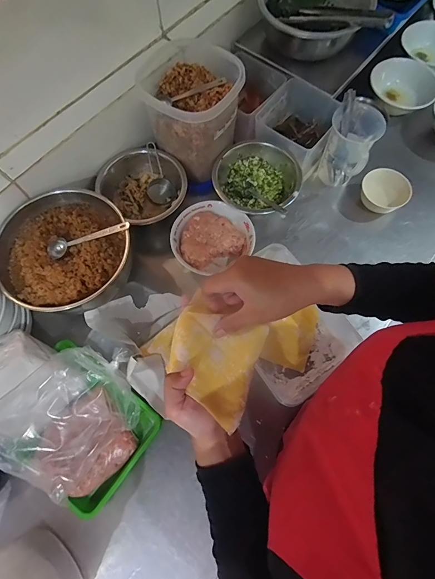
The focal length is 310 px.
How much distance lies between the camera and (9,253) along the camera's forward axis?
0.521m

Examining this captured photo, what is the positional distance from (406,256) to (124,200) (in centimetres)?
56.4

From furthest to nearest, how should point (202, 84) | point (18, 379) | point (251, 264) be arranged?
point (202, 84) > point (18, 379) > point (251, 264)

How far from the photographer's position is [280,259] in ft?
1.800

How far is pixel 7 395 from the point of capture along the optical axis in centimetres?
43.4

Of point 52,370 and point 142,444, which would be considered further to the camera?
point 142,444

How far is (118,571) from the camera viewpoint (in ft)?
1.495

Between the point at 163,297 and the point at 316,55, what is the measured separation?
22.61 inches

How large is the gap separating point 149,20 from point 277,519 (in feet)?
2.482

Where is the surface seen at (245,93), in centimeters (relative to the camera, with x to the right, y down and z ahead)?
(6.0, -42.8, 68.5)

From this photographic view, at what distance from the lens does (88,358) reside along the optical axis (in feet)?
1.550

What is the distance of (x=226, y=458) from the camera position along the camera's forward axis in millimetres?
327

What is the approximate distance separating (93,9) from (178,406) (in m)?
0.630

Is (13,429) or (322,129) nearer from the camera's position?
(13,429)

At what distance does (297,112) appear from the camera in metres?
0.694

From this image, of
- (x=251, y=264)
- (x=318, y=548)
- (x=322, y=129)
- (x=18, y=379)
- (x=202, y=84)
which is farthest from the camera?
(x=322, y=129)

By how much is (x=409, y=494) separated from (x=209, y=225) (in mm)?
493

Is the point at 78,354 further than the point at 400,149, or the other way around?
the point at 400,149

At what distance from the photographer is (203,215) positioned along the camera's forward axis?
59.3cm

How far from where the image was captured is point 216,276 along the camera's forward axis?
333mm

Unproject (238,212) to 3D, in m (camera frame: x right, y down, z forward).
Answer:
(0.039, -0.144, 0.586)

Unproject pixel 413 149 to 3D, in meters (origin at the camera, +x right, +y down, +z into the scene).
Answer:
(0.430, -0.307, 0.689)

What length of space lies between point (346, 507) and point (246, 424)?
1.106ft
